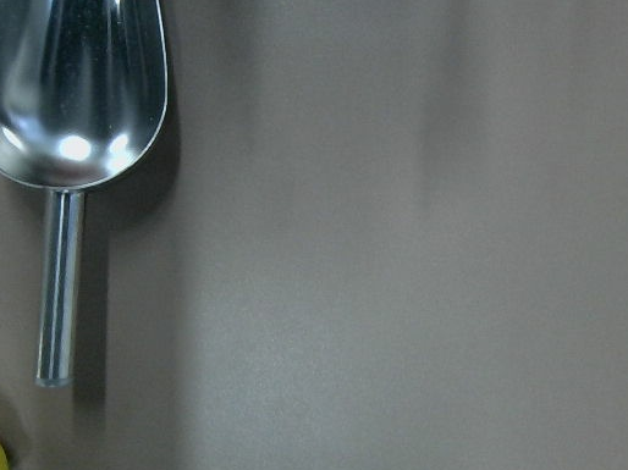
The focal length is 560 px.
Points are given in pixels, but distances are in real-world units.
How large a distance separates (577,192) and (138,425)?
285 mm

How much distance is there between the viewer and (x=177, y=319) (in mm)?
321

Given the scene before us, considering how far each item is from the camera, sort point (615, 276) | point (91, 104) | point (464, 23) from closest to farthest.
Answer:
point (91, 104)
point (464, 23)
point (615, 276)

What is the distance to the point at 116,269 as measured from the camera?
31.5 centimetres

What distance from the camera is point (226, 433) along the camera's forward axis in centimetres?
33.0

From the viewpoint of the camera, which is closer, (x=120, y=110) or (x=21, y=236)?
(x=120, y=110)

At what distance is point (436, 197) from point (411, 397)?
0.118 metres

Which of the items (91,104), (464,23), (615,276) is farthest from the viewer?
(615,276)

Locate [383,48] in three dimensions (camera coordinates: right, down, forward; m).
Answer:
(0.038, -0.103, 0.307)

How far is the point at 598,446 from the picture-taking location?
344 mm

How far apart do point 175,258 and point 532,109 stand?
0.217 meters

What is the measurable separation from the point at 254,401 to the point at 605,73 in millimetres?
272

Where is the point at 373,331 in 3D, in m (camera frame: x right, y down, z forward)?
(0.034, 0.056, 0.328)

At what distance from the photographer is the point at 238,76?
0.306 m

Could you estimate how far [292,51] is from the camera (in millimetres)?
305

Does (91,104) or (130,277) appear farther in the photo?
(130,277)

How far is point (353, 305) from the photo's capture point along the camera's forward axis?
0.325 m

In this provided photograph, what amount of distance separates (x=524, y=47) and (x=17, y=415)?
35.2cm

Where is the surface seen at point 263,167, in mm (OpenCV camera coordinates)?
(-28, -37, 313)

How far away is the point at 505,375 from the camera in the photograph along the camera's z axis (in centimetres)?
33.5

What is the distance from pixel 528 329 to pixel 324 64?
7.59 inches

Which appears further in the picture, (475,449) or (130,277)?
(475,449)

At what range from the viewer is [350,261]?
32.2 cm
